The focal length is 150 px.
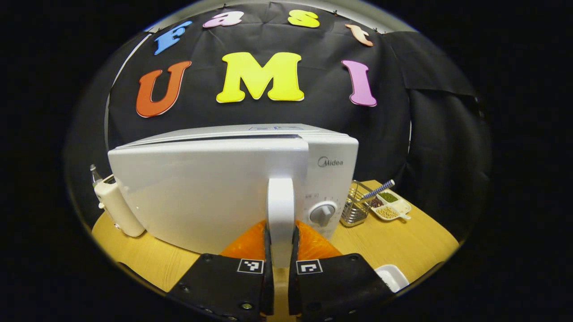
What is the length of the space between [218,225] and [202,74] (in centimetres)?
61.8

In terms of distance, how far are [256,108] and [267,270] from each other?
0.544 metres

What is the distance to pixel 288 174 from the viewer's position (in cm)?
12.5

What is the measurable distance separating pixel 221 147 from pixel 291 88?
512mm

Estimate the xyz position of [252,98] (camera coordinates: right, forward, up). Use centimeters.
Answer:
(-12.4, 48.5, 28.1)

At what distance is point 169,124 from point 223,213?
53.7cm

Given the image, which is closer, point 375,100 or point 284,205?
point 284,205

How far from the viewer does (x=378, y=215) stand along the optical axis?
308 mm

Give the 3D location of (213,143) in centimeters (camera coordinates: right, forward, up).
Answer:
(-6.6, 11.9, 2.1)

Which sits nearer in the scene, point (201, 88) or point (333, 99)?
point (201, 88)

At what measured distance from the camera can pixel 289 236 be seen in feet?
0.356

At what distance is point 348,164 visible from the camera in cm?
16.2

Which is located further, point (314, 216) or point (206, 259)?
point (314, 216)

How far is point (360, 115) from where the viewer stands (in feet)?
1.859

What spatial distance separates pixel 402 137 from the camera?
63.2 centimetres

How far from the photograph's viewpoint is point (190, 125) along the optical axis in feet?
1.468

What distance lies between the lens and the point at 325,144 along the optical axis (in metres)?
0.148
